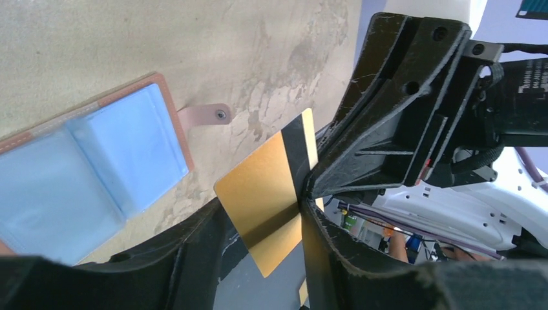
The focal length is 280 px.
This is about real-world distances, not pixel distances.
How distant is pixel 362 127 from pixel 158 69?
0.178 metres

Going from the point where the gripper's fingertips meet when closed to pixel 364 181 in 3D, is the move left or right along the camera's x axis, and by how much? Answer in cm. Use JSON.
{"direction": "right", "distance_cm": 6.1}

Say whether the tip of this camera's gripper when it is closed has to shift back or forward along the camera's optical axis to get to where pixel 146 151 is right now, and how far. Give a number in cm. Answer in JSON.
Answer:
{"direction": "forward", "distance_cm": 8.4}

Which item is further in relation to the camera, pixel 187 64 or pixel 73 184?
pixel 187 64

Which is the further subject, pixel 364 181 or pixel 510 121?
pixel 510 121

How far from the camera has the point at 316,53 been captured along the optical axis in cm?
48.2

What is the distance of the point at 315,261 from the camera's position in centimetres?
9.6

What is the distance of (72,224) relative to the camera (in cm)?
19.7

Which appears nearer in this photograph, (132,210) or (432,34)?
(432,34)

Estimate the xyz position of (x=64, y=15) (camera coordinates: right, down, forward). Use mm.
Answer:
(-131, -87, 169)

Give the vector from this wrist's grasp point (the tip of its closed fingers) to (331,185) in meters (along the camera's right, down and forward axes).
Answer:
(0.037, -0.009, 0.003)

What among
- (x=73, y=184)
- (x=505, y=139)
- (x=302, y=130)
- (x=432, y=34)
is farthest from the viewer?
(x=505, y=139)

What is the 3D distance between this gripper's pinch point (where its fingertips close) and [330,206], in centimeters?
67.8

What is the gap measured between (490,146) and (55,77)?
13.00 inches

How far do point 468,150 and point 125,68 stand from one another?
30.5 cm

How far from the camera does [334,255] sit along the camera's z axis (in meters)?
0.075

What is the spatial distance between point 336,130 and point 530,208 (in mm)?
283

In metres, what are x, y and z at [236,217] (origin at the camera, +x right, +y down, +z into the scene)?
(-0.018, 0.027, 0.124)

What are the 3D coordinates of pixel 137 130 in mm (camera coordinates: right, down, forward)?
(-113, -21, 221)

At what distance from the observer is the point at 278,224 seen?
5.63 inches

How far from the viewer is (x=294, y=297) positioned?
71.1 centimetres

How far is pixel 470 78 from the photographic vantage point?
16.1 cm

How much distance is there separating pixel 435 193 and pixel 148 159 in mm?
395

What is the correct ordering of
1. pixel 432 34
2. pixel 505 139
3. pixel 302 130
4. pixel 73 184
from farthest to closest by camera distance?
pixel 505 139, pixel 73 184, pixel 432 34, pixel 302 130

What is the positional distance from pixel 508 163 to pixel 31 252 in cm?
42.5

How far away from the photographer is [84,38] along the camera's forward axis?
0.180m

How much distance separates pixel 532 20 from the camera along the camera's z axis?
0.496 metres
